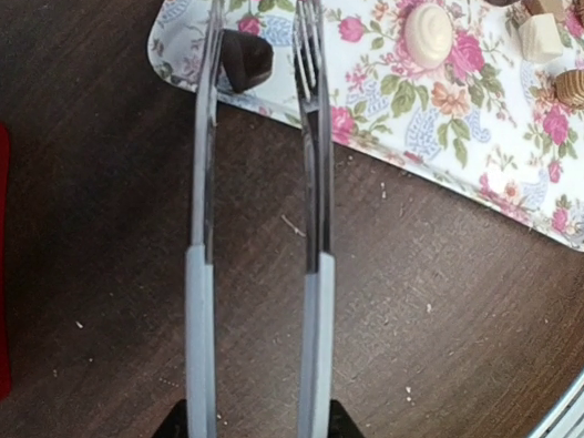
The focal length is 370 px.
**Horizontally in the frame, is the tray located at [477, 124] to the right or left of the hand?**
right

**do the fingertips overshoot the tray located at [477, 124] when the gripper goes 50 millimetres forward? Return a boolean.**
false

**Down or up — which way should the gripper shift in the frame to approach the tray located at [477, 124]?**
up

